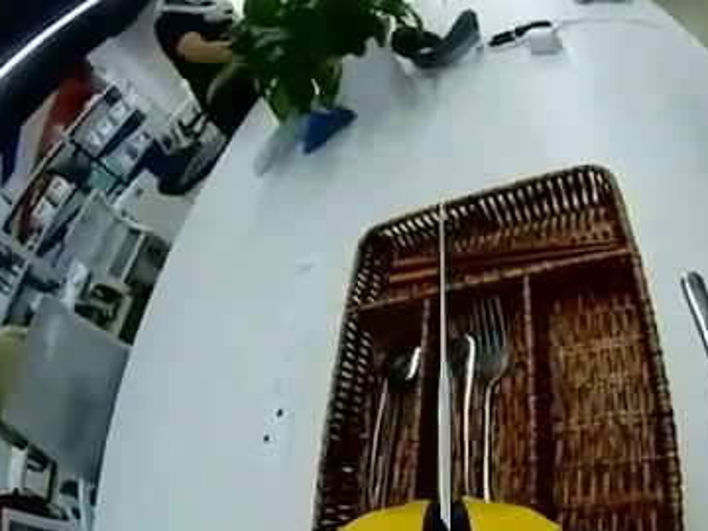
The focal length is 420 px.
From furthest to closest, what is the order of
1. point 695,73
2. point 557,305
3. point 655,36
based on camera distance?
point 655,36
point 695,73
point 557,305

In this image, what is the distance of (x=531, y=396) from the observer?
23.5 centimetres

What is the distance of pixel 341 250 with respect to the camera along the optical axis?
534 millimetres

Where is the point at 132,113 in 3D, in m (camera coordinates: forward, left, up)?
(4.693, 3.005, 2.090)

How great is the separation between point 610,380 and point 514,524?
218 millimetres

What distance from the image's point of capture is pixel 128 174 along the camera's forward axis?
457.1 centimetres

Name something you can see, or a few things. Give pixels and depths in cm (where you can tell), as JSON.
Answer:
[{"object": "potted plant", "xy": [321, 20], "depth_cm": 55.3}, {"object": "slim silver utensil", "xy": [441, 337]}, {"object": "brown wicker cutlery basket", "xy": [596, 413], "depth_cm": 23.4}]

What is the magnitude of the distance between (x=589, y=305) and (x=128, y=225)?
2.83 metres

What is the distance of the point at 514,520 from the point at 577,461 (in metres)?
0.20

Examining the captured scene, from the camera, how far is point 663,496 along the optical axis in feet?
0.56

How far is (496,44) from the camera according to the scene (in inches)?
24.88

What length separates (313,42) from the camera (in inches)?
22.80

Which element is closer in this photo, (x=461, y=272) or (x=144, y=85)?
(x=461, y=272)

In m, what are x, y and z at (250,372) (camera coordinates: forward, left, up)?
(0.509, 0.136, -0.133)

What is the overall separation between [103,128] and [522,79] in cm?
546.8

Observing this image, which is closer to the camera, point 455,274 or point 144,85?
point 455,274

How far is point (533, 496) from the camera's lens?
213mm

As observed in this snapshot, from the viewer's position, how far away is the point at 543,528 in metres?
0.07
